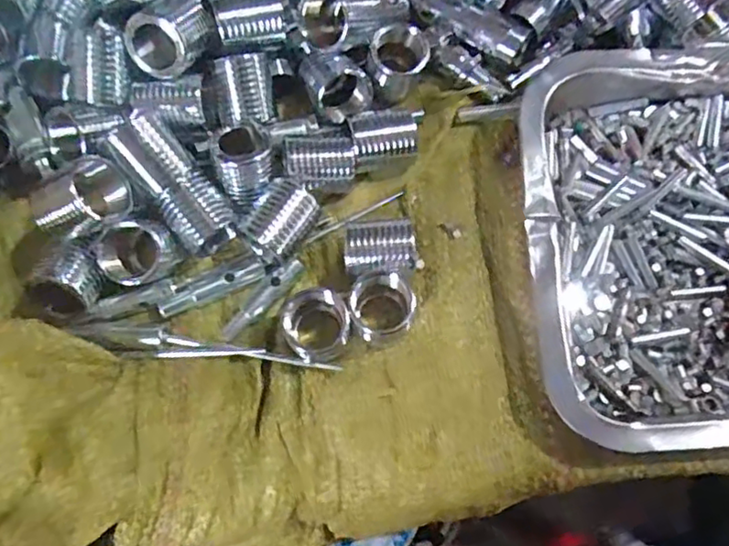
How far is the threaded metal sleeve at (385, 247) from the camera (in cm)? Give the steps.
Endpoints: (343, 247), (417, 247)
True size ≈ 3.5 cm
Size in the image = 417 - 343 = 74 px
Focal length ≈ 620 px
Distance = focal length * true size / size in the image = 620 * 3.5 / 74 = 29.3 cm
